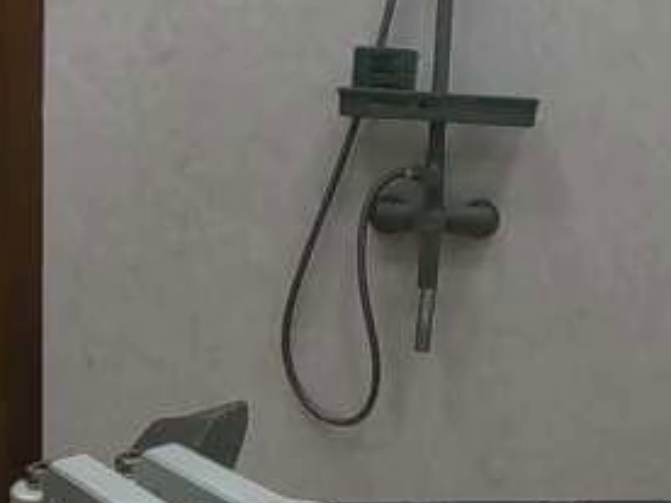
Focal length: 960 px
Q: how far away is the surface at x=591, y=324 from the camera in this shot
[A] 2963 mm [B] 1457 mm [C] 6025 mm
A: [B]
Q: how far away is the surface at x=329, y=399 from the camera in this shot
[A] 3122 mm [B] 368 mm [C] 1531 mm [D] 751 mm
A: [C]
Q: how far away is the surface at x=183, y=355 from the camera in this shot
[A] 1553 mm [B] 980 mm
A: [A]
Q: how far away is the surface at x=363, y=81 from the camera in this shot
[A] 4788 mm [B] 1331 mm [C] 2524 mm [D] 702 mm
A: [B]
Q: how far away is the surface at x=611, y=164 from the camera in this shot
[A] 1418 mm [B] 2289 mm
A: [A]
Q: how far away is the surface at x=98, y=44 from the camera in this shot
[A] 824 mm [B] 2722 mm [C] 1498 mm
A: [C]
